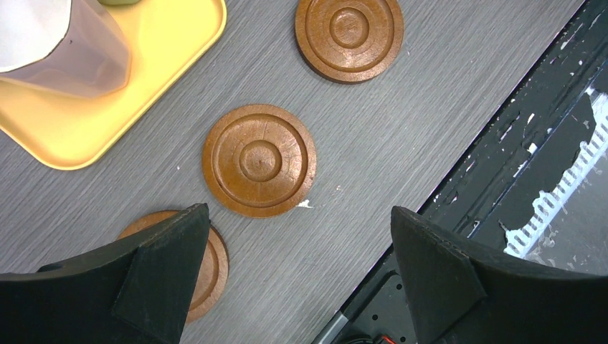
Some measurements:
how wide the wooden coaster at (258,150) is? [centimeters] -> About 10.8 centimeters
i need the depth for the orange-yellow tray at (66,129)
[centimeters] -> About 28.2 centimeters
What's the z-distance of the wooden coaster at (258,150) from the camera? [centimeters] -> About 30.3 centimeters
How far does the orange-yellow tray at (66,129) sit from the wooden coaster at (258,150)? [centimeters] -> About 17.7 centimeters
